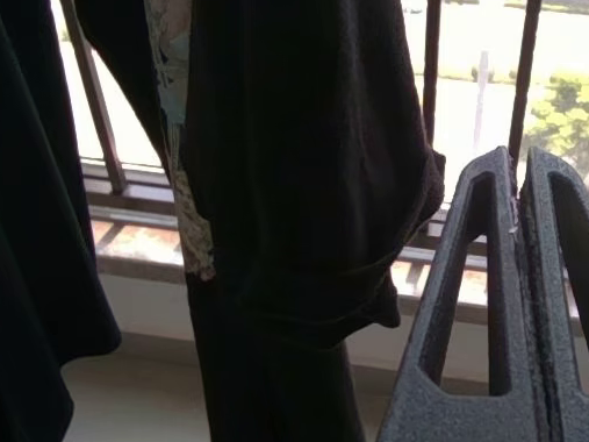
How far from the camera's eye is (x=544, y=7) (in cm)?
93.3

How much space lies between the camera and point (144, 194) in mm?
1346

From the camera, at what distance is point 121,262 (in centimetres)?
132.0

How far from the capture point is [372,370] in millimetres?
1346

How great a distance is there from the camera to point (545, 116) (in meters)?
1.05

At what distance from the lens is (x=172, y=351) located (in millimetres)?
1467

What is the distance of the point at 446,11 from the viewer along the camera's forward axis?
97.8 cm

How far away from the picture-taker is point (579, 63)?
0.97m

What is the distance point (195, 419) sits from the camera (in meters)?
1.40
